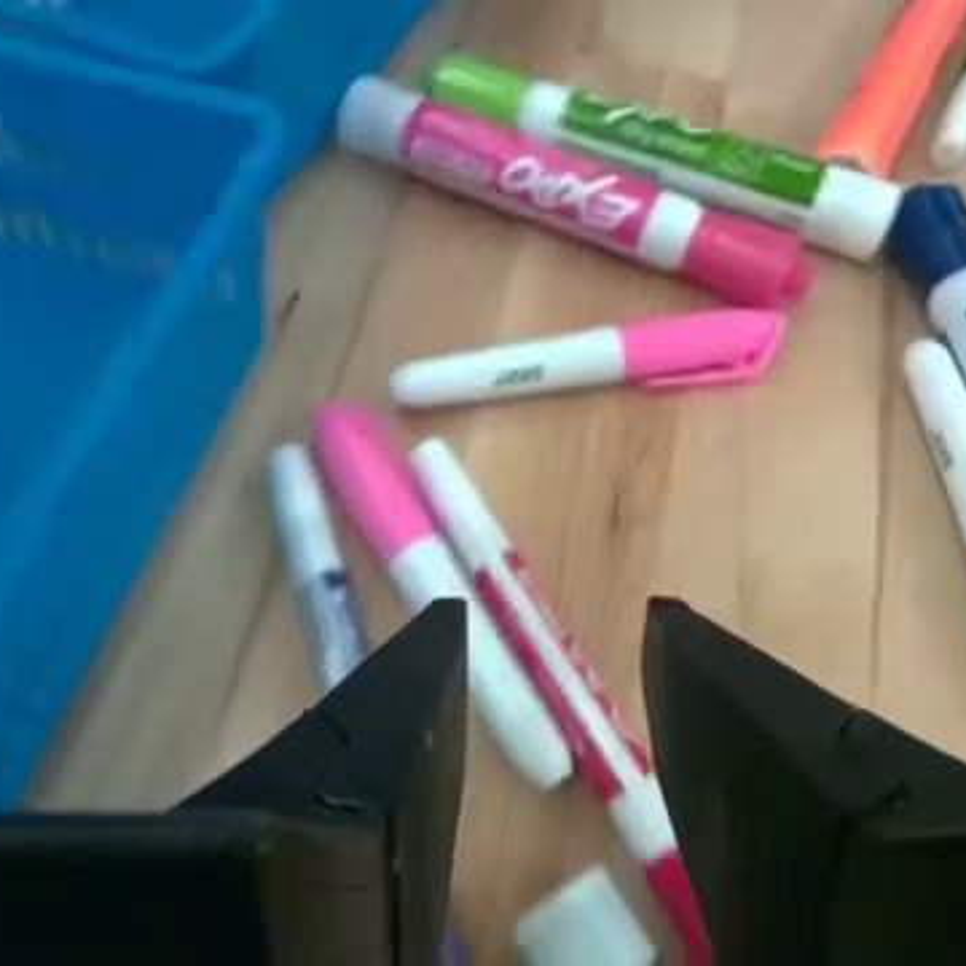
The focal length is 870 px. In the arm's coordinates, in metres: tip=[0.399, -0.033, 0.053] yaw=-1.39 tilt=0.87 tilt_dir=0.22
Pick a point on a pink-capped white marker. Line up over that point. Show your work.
Pink-capped white marker: at (693, 350)
Spot straight below the gripper: (550, 741)
Error right in the picture ≈ 0.034 m
Error up in the picture ≈ 0.083 m
Picture right, in the arm's axes = (cos(yaw), sin(yaw)) = (cos(-1.39), sin(-1.39)) = (0.180, -0.984)
Picture up, in the arm's axes = (-sin(yaw), cos(yaw)) = (0.984, 0.180)
Move = error right * picture right + error up * picture up = 0.034 * (0.180, -0.984) + 0.083 * (0.984, 0.180) = (0.088, -0.019) m
Target = tip + move = (0.399, -0.033) + (0.088, -0.019) = (0.487, -0.052) m
Distance to move = sqrt(0.088^2 + (-0.019)^2) = 0.090 m
Lined up before the move (within 0.02 m)? 0.090 >= 0.02, so no
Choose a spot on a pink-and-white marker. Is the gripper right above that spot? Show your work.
Pink-and-white marker: at (460, 151)
Spot straight below the gripper: (550, 741)
Error right in the picture ≈ -0.017 m
Error up in the picture ≈ 0.138 m
Picture right, in the arm's axes = (cos(yaw), sin(yaw)) = (cos(-1.39), sin(-1.39)) = (0.180, -0.984)
Picture up, in the arm's axes = (-sin(yaw), cos(yaw)) = (0.984, 0.180)
Move = error right * picture right + error up * picture up = -0.017 * (0.180, -0.984) + 0.138 * (0.984, 0.180) = (0.133, 0.042) m
Target = tip + move = (0.399, -0.033) + (0.133, 0.042) = (0.532, 0.009) m
Distance to move = sqrt(0.133^2 + 0.042^2) = 0.139 m
Lined up (within 0.02 m)? 0.139 >= 0.02, so no
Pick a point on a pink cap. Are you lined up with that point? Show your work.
Pink cap: at (371, 481)
Spot straight below the gripper: (550, 741)
Error right in the picture ≈ -0.035 m
Error up in the picture ≈ 0.050 m
Picture right, in the arm's axes = (cos(yaw), sin(yaw)) = (cos(-1.39), sin(-1.39)) = (0.180, -0.984)
Picture up, in the arm's axes = (-sin(yaw), cos(yaw)) = (0.984, 0.180)
Move = error right * picture right + error up * picture up = -0.035 * (0.180, -0.984) + 0.050 * (0.984, 0.180) = (0.043, 0.043) m
Target = tip + move = (0.399, -0.033) + (0.043, 0.043) = (0.442, 0.010) m
Distance to move = sqrt(0.043^2 + 0.043^2) = 0.061 m
Lined up (within 0.02 m)? 0.061 >= 0.02, so no
